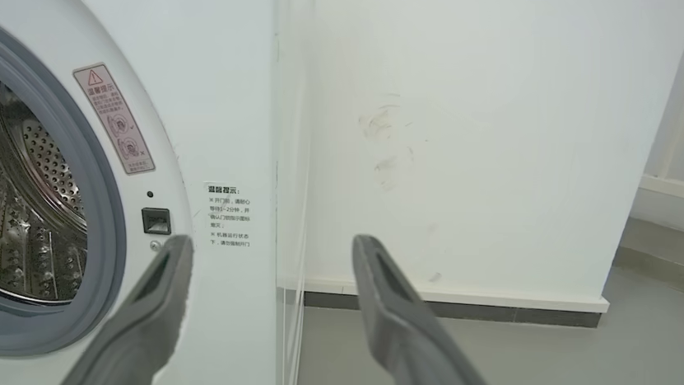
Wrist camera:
1. Between the spot at pixel 174,300 and the spot at pixel 598,225, which is nearer the lens?
The spot at pixel 174,300
2. Depth check: is the spot at pixel 476,143 in front of the spot at pixel 620,281 from the camera's point of view? Answer yes or no.
Yes
3. Who's farther from the camera here, the spot at pixel 601,139 or the spot at pixel 85,165?
The spot at pixel 601,139
4. how far away is the spot at pixel 85,165 from the spot at pixel 598,225
[centimeters]
Approx. 98.6 cm
5. Tell me the distance between the camera and the spot at pixel 658,16. [centimeters]
Approx. 81.9 cm
